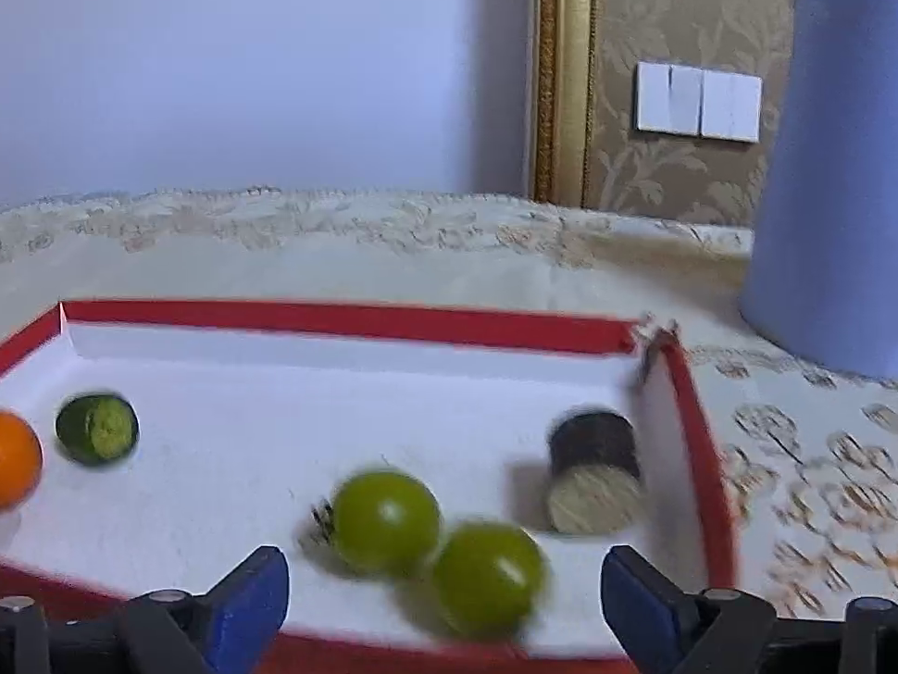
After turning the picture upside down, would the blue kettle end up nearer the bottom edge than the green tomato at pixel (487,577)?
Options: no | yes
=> yes
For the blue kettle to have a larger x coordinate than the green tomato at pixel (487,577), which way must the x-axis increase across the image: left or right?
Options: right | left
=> right
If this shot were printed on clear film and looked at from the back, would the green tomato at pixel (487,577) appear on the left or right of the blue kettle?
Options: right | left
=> right
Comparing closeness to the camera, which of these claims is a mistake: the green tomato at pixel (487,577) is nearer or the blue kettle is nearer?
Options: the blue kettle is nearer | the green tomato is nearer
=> the blue kettle is nearer
